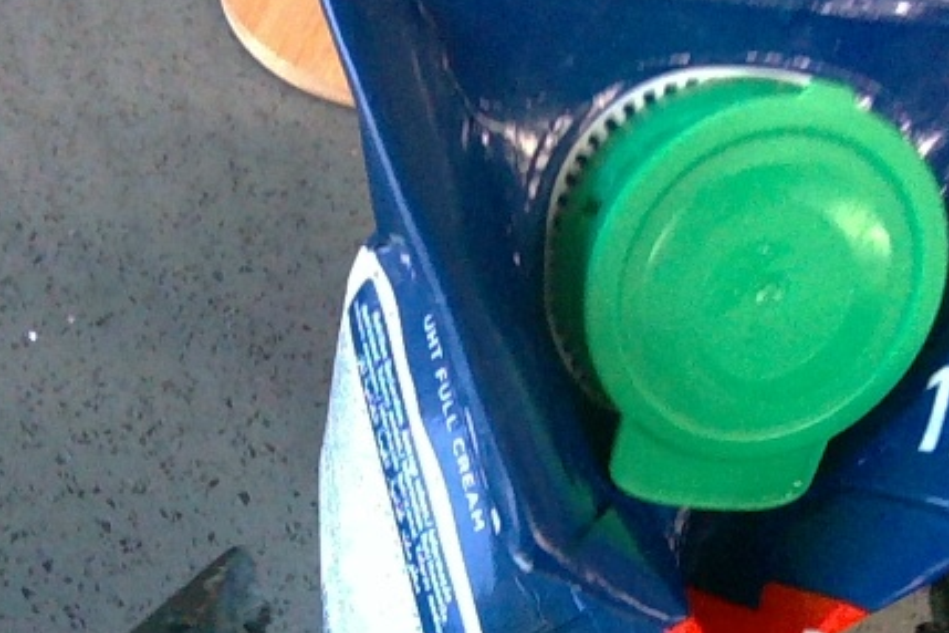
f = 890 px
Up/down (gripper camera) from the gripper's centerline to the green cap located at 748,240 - up
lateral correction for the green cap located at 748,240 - right
